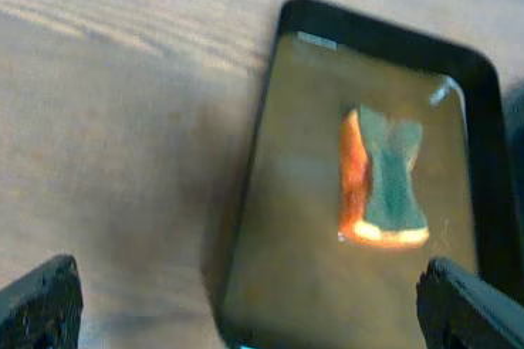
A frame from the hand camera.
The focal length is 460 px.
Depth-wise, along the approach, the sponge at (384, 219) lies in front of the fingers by 162 millimeters.
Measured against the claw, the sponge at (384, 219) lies right.
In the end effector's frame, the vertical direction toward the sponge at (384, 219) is down.
